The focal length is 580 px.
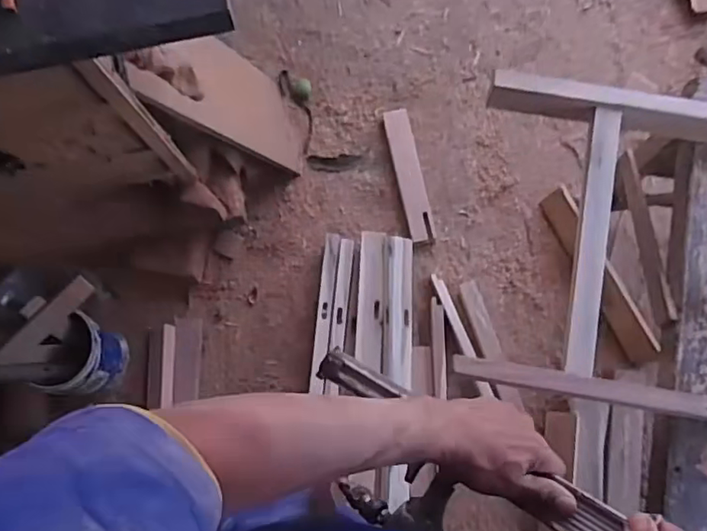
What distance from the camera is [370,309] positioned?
1.387 m

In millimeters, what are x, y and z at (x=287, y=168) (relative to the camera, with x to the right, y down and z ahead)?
(-169, -238, 1549)

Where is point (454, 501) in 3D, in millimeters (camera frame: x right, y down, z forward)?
(240, 562, 1297)

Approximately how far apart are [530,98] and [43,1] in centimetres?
71.2

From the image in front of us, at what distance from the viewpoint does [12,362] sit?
1178 millimetres

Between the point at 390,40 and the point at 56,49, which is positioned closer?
the point at 56,49

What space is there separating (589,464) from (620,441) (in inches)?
4.00

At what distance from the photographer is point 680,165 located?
105.2 cm

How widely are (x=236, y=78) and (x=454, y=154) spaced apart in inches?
22.59

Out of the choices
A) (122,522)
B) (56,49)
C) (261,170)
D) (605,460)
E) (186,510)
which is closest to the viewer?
(122,522)

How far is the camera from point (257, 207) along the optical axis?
1512 millimetres

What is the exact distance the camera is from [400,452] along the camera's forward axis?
411 mm

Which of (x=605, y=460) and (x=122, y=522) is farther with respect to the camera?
(x=605, y=460)

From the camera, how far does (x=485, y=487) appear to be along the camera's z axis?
0.441 m

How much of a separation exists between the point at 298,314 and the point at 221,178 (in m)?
0.366

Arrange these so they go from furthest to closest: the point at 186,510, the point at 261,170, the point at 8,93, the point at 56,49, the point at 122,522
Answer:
the point at 261,170, the point at 8,93, the point at 56,49, the point at 186,510, the point at 122,522

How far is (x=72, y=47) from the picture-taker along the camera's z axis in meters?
0.653

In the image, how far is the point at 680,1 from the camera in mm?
1702

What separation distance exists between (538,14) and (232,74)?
2.790 feet

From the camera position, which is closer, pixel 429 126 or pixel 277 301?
pixel 277 301

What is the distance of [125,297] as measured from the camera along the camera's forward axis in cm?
142.0

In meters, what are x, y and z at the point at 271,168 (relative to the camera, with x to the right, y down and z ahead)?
(-0.209, -0.238, 1.535)

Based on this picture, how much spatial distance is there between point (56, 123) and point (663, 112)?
1.002 metres
